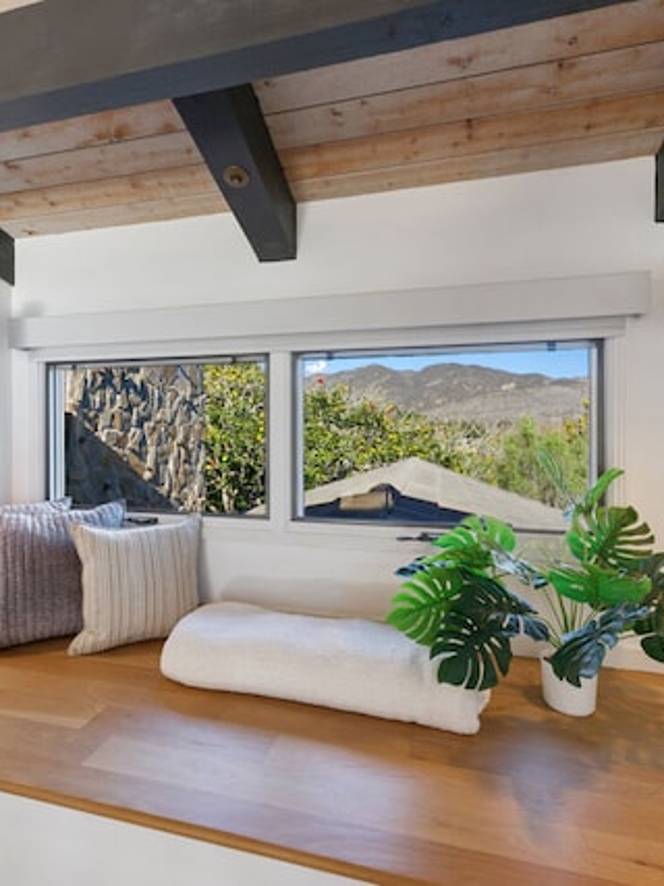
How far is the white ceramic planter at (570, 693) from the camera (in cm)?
125.6
